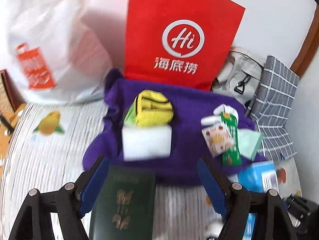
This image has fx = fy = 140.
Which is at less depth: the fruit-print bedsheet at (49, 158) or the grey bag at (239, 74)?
The fruit-print bedsheet
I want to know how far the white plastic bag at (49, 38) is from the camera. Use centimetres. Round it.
Roughly 13 centimetres
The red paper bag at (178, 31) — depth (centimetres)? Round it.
Roughly 22 centimetres
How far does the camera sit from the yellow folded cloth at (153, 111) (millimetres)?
Roughly 230 millimetres
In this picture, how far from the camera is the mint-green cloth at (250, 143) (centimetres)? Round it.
Roughly 27 centimetres
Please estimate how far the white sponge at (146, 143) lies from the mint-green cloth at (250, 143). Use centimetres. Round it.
Roughly 24 centimetres
